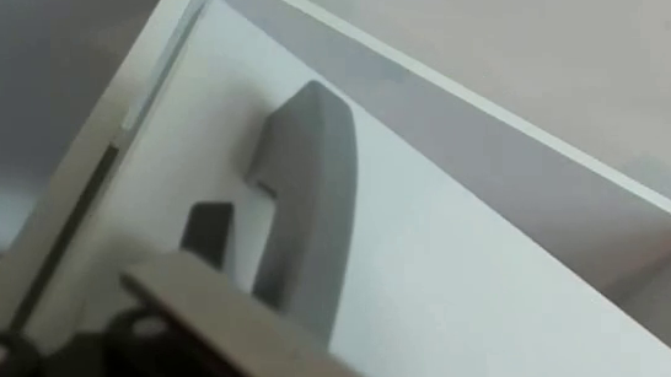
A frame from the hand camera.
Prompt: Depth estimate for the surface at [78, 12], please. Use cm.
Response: Around 36.3 centimeters.

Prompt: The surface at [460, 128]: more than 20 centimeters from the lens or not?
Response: Yes.

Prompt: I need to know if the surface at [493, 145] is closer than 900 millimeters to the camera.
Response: Yes.

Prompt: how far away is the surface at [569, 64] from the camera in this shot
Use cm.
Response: Around 42.9 centimeters.

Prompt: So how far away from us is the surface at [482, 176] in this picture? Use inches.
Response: Around 15.5 inches.

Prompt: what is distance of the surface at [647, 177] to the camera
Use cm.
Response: Around 46.7 centimeters.

